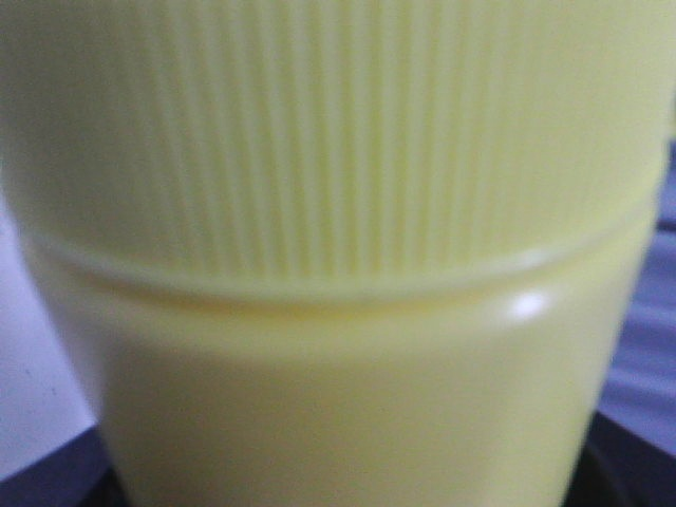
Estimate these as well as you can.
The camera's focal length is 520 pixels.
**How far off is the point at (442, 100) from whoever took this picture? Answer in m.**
0.071

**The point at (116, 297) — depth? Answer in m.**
0.066

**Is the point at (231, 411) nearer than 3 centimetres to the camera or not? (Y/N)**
N

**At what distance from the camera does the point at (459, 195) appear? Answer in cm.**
7.4

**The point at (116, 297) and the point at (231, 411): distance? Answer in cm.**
2.0

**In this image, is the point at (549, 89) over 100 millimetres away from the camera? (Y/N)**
N

